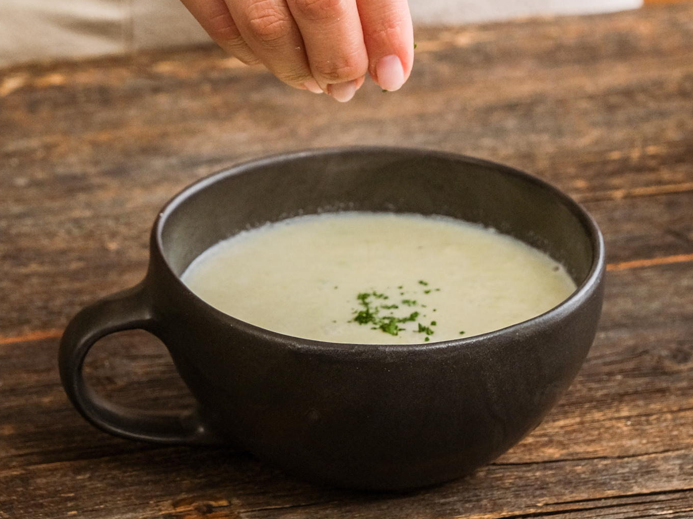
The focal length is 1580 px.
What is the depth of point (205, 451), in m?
0.47
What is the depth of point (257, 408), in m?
0.43
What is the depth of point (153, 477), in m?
0.46
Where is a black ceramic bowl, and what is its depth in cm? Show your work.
Position in the image: (353, 380)
Opposite edges: (60, 355), (598, 307)
Apparent size = sqrt((598 - 60)**2 + (355 - 307)**2) = 540 px
Physical size ~ 14.9 cm
Distance = focal length * physical size / apparent size = 1580 * 14.9 / 540 = 43.6 cm
